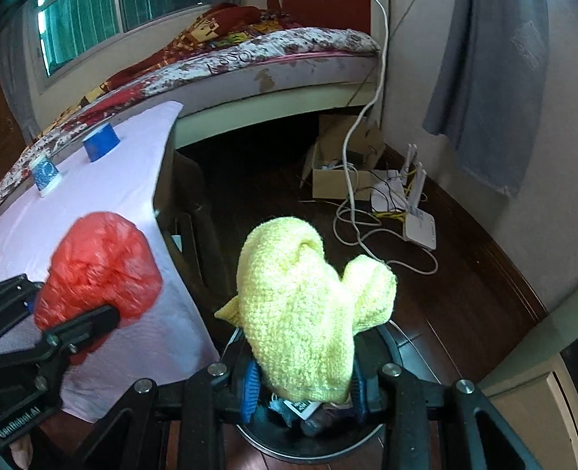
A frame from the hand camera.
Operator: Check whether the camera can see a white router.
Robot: Yes
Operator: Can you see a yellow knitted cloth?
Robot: Yes
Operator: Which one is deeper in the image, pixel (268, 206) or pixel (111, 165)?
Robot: Pixel (268, 206)
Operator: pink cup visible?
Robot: No
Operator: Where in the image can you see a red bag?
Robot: (98, 270)
